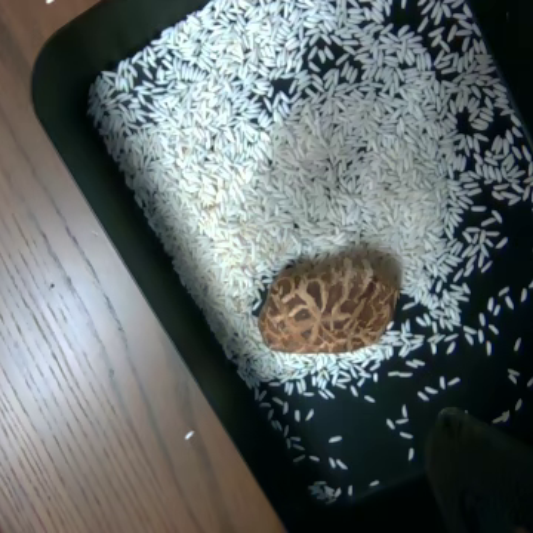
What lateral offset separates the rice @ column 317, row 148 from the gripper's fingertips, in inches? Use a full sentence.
Measured left/right from the fingertips, the rice @ column 317, row 148 sits 2.1 inches right.
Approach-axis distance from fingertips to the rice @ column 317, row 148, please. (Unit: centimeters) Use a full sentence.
The rice @ column 317, row 148 lies ahead of the gripper tips, along the gripper axis, by 14.7 centimeters.
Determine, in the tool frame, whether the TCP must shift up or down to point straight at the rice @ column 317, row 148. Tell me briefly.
Move up.
